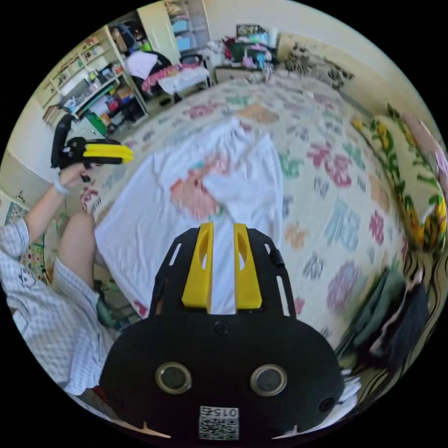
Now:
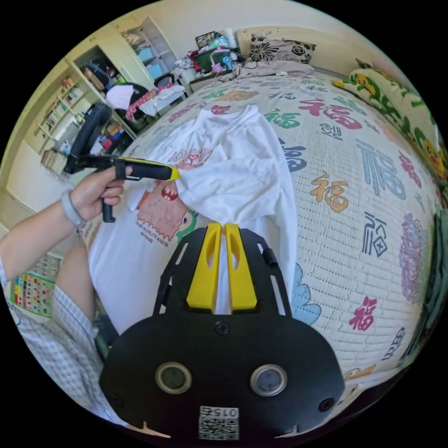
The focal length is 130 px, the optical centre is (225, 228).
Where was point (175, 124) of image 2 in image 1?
[196, 124]
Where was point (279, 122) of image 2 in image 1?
[284, 168]
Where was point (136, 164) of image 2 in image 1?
moved
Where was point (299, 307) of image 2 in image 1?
hidden
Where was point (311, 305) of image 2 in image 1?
hidden
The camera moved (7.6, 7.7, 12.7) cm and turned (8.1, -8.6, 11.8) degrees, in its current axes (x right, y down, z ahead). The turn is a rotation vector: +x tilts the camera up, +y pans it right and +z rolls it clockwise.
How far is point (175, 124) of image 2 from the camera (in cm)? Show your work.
Same point in image 1: (196, 124)
Lens distortion: too large to triangulate
Depth by eye ≈ 44.1 cm
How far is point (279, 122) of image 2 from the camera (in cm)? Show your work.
Same point in image 1: (284, 168)
Lens distortion: too large to triangulate
Depth by eye ≈ 25.1 cm
